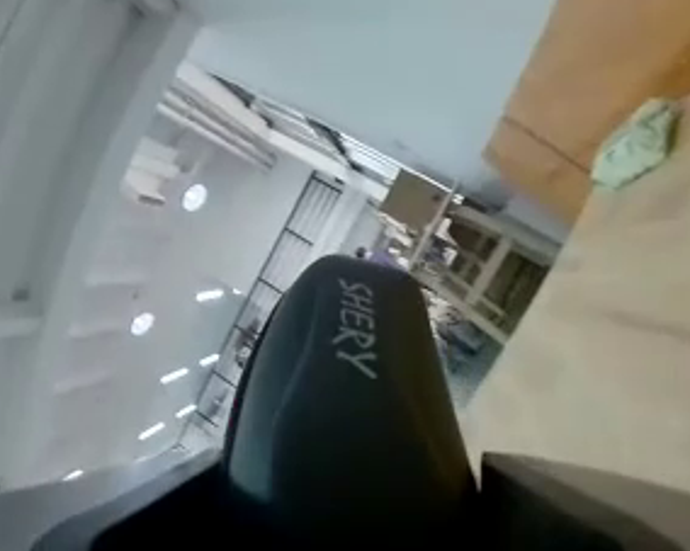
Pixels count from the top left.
farther-by the surface at (453, 331) vs the surface at (589, 64): 1.83 m
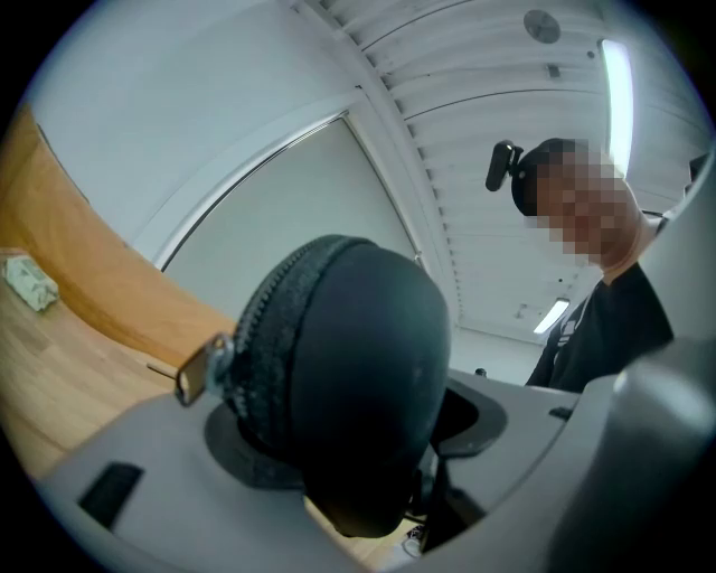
farther-by the surface at (314, 191) vs the surface at (237, 174): 0.39 m
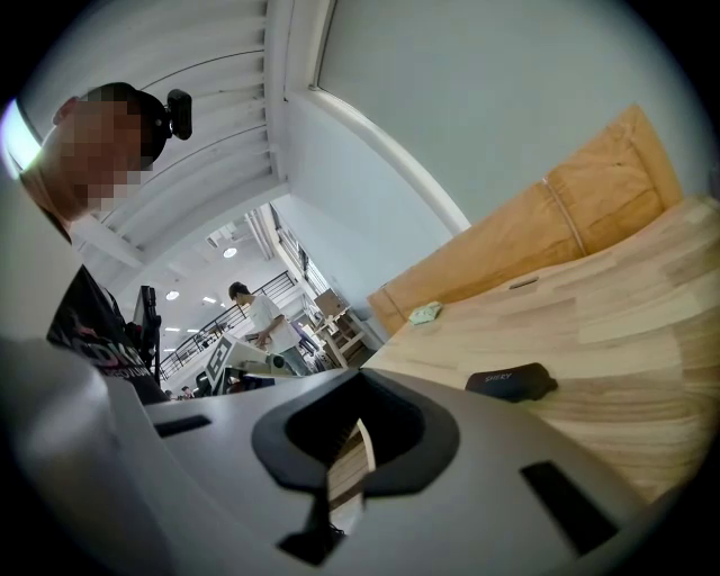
farther-by the surface at (264, 186) vs the surface at (366, 226): 0.45 m
